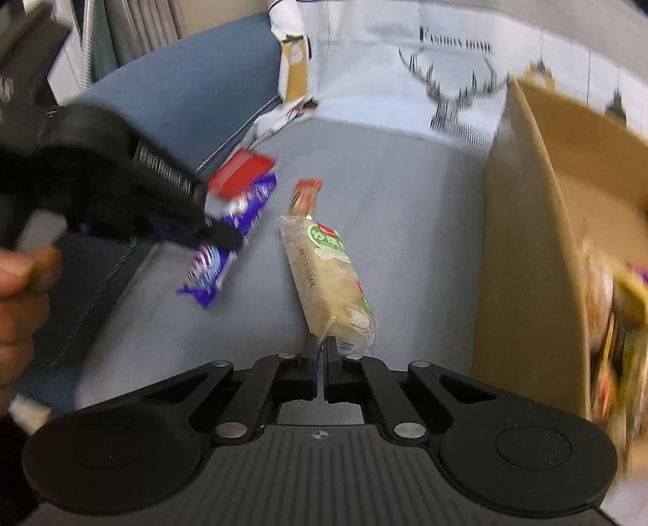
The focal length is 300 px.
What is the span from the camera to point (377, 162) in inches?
13.31

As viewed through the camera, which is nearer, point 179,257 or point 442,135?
point 179,257

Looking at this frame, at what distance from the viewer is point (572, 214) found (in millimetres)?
240

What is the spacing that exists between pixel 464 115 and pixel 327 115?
223 millimetres

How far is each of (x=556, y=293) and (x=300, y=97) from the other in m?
0.479

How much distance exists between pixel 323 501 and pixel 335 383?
0.051m

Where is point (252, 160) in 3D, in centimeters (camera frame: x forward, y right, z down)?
(34.3, -8.4, -13.5)

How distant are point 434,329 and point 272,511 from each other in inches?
8.04

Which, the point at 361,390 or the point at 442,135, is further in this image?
the point at 442,135

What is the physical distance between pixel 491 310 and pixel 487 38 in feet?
1.495

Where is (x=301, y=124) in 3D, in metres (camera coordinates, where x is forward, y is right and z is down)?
(0.410, -0.030, -0.219)

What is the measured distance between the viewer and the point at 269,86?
38.8 cm

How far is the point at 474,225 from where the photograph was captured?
27.5 cm

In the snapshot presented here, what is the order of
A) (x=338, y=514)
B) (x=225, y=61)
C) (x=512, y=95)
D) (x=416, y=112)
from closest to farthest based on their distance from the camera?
(x=338, y=514), (x=512, y=95), (x=225, y=61), (x=416, y=112)

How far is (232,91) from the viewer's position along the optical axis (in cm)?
31.8

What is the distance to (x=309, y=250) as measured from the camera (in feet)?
0.562

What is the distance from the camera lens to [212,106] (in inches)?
11.58

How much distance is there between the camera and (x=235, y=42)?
1.035 ft

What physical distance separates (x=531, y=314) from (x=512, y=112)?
202 mm

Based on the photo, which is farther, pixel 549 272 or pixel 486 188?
pixel 486 188

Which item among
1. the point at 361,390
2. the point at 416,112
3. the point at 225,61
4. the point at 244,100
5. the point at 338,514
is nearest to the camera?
the point at 338,514

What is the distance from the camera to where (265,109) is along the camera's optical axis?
40.1 cm

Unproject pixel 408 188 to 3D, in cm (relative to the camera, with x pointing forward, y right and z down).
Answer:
(30.9, 9.3, -9.0)
